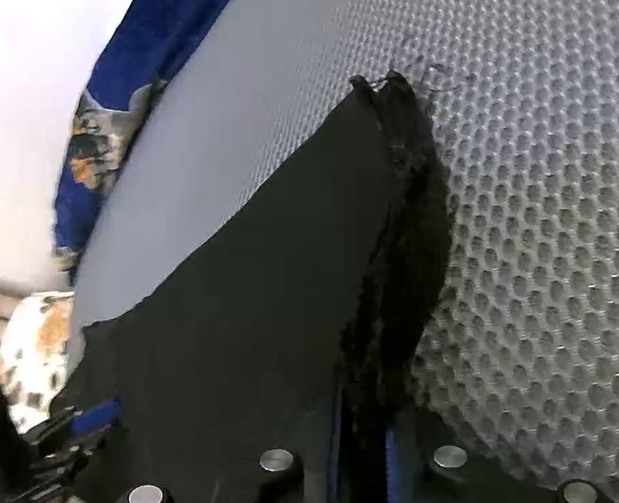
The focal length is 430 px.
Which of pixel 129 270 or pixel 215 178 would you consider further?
pixel 129 270

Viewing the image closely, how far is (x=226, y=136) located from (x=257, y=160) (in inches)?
2.39

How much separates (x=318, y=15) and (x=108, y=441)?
365mm

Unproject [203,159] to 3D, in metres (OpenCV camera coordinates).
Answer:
(-0.067, -0.058, 0.258)

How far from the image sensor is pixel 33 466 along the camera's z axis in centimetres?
28.6

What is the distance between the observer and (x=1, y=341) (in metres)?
1.126

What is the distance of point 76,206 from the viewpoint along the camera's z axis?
2.459ft

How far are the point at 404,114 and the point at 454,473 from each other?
3.67 inches

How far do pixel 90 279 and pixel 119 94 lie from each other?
0.313m

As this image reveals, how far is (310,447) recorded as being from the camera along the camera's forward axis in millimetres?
82

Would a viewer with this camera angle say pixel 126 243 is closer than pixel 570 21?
No

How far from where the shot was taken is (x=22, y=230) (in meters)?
0.991

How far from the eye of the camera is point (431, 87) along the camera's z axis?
10.9 cm

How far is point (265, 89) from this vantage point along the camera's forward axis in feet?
0.687

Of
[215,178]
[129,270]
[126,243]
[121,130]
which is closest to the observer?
[215,178]

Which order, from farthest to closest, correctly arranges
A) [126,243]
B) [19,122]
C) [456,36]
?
[19,122]
[126,243]
[456,36]

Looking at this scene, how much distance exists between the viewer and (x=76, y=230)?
2.666 ft

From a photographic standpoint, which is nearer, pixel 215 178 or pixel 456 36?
pixel 456 36

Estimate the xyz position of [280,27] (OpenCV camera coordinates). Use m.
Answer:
(-0.020, -0.132, 0.227)

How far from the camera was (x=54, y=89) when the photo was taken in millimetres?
626

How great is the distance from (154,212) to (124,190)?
26.4cm

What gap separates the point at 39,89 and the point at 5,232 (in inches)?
23.10

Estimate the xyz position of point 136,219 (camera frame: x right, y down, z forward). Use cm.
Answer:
(-17.7, -3.3, 41.0)
